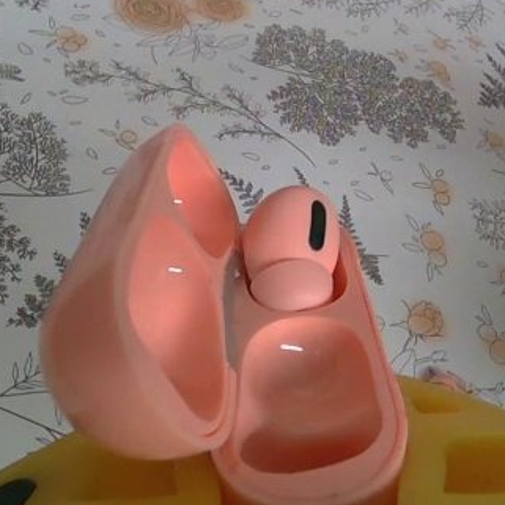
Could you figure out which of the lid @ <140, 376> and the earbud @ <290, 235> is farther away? The earbud
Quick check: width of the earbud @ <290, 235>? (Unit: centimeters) 1.4 centimeters
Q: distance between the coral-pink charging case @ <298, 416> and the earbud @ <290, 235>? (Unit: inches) 1.0 inches
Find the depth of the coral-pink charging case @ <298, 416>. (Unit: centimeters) 7.2 centimeters
